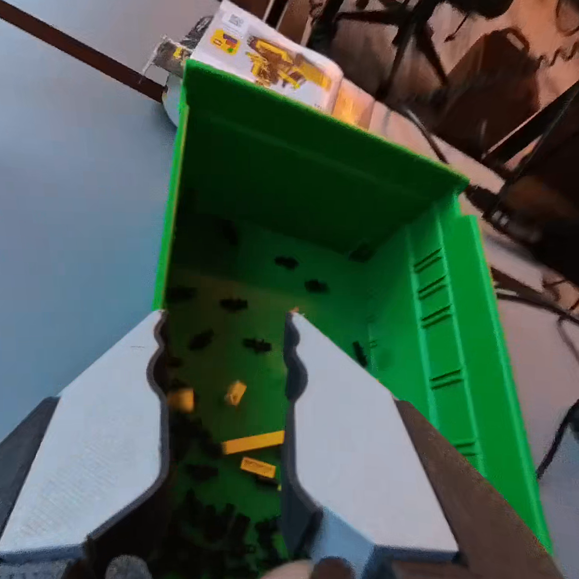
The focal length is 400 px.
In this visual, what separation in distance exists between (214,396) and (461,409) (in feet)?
0.520

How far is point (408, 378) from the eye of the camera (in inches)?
12.02

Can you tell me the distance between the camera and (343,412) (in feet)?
0.293

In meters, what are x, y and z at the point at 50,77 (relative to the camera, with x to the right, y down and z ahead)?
(-0.187, -0.161, 0.315)

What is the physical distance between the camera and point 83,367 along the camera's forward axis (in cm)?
22.6

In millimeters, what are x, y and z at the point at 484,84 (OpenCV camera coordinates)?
(827, -860, 2090)

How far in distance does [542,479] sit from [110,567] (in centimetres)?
44.0

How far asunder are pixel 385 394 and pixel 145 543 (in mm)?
63

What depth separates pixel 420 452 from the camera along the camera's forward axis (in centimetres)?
8.0

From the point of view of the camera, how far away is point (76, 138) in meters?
0.302

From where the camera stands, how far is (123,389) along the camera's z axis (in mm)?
88

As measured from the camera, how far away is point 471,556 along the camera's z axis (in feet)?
0.199

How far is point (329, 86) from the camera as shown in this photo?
38.4 cm

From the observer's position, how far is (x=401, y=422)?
0.290 ft

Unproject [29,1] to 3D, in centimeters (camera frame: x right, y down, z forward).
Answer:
(-21.5, -23.2, 34.1)
